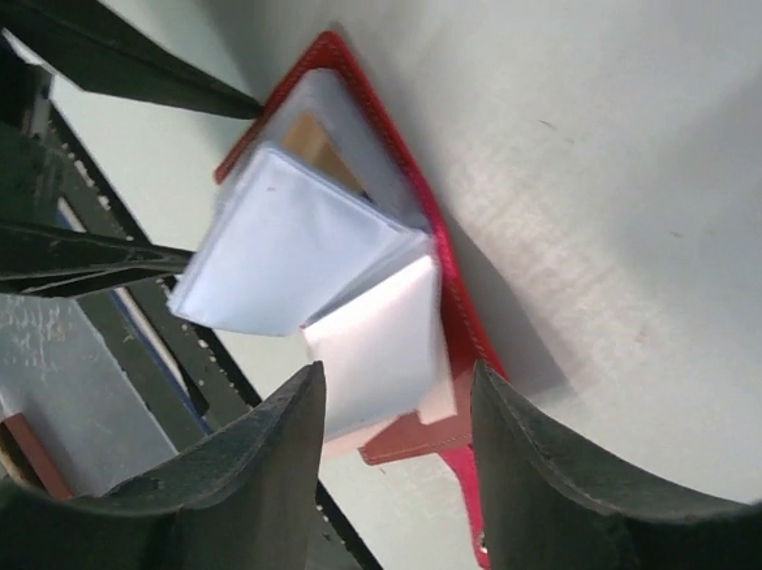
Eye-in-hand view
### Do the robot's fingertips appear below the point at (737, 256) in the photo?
yes

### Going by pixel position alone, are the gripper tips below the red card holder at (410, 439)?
no

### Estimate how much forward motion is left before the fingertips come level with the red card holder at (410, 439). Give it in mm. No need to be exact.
28 mm

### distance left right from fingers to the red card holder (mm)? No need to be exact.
5 mm right

